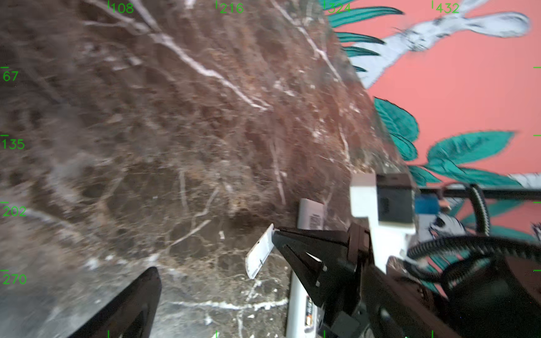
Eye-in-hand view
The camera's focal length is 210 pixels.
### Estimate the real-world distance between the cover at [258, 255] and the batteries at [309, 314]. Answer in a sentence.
The batteries at [309, 314] lie at a distance from the cover at [258, 255] of about 6.2 inches.

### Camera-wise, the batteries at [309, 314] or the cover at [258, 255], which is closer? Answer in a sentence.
Depth-wise, of the batteries at [309, 314] and the cover at [258, 255], the nearer is the cover.

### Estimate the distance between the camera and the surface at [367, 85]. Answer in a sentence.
The surface at [367, 85] lies at roughly 23.4 inches from the camera.

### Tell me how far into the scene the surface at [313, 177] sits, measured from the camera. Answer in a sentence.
The estimated depth of the surface at [313, 177] from the camera is 14.6 inches.

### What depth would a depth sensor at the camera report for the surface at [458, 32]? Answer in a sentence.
The camera is separated from the surface at [458, 32] by 17.1 inches.

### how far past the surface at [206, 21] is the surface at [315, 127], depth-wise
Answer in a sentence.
The depth gap between the surface at [206, 21] and the farther surface at [315, 127] is 5.8 inches.

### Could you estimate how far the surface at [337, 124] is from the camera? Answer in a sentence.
The distance between the camera and the surface at [337, 124] comes out to 17.4 inches.

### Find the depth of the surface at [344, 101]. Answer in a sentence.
The scene depth at the surface at [344, 101] is 18.5 inches.

